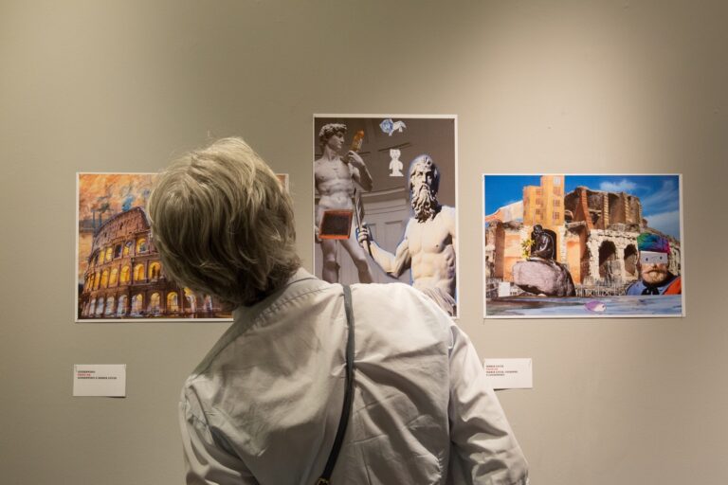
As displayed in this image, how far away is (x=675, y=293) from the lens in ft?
5.20

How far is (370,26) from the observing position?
156 centimetres

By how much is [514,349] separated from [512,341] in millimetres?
22

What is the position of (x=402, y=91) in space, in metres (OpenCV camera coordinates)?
(0.11, -0.42, 1.56)

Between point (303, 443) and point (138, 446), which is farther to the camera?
point (138, 446)

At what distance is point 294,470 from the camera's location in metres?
0.79

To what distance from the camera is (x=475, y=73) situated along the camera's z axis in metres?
1.58

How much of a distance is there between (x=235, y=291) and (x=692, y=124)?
1.45 m

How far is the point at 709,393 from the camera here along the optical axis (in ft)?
5.19

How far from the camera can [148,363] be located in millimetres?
1513

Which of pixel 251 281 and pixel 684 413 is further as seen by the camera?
pixel 684 413

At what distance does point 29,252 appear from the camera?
153cm

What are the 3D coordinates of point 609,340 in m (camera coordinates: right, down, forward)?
(0.69, 0.28, 1.57)

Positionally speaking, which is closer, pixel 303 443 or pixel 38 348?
pixel 303 443

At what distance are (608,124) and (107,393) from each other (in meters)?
1.58

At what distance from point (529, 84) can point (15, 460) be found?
1747 millimetres

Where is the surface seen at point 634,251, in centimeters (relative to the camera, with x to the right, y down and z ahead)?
(76, 3, 158)

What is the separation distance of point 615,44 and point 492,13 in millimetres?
367

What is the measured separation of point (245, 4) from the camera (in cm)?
154

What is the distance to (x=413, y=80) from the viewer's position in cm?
156

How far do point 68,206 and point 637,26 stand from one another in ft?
5.52
